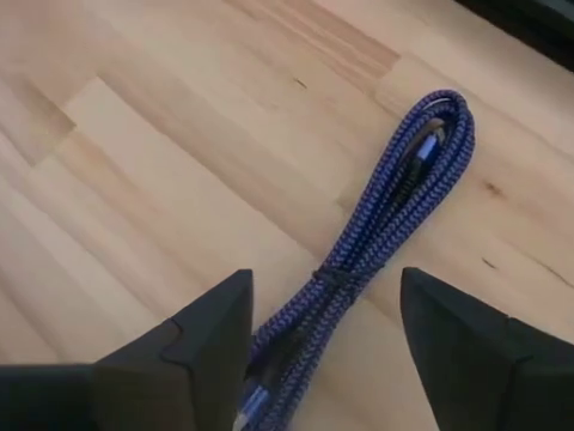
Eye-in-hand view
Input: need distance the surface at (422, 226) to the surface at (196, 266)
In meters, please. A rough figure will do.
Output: Roughly 0.09 meters.
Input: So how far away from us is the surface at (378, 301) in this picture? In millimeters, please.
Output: Roughly 144 millimeters.
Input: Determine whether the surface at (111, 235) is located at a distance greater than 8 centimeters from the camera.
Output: Yes.
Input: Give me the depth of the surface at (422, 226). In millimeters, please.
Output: Roughly 149 millimeters.
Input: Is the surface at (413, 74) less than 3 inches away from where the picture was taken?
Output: No.
